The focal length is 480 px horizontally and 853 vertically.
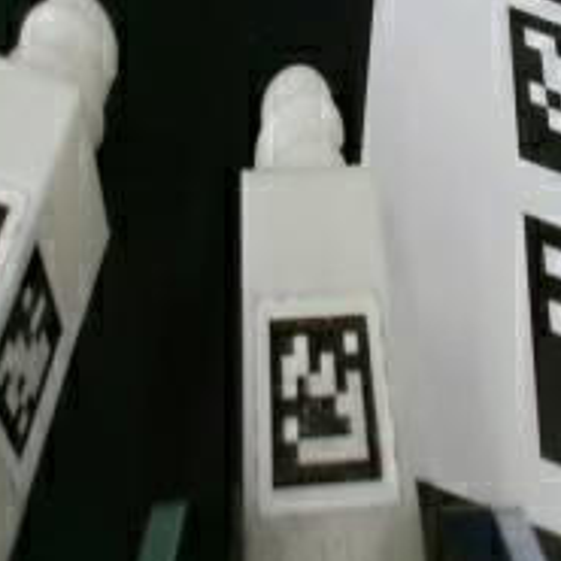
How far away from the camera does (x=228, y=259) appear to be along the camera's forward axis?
13.5 cm

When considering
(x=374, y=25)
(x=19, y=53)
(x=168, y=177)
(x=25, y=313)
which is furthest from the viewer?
(x=374, y=25)

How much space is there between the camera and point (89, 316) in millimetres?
126

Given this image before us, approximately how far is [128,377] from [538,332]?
0.113m

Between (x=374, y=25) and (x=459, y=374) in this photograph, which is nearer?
(x=459, y=374)

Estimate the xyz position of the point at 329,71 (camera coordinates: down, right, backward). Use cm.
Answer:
(-4.1, 1.7, -16.6)

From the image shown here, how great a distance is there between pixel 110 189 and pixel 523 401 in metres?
0.120

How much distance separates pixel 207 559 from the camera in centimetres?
10.6

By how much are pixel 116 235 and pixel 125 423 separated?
1.31 inches

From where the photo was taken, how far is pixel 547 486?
119 mm

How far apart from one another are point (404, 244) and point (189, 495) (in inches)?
2.91

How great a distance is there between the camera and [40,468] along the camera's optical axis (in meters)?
0.111

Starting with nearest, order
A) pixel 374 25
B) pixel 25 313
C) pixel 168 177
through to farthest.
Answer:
pixel 25 313
pixel 168 177
pixel 374 25

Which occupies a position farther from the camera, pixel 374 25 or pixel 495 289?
pixel 374 25

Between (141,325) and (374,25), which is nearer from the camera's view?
(141,325)

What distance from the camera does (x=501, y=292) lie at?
13.9 cm

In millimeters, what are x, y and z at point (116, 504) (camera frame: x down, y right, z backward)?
(28, -37, -110)

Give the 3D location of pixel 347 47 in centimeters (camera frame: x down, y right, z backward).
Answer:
(-4.7, 2.4, -17.1)

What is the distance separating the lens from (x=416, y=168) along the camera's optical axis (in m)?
0.153

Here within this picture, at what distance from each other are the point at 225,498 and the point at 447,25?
13.1 cm

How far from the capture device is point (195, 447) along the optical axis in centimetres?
11.6

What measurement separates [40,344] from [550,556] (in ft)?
0.398

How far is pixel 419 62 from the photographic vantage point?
0.563 feet
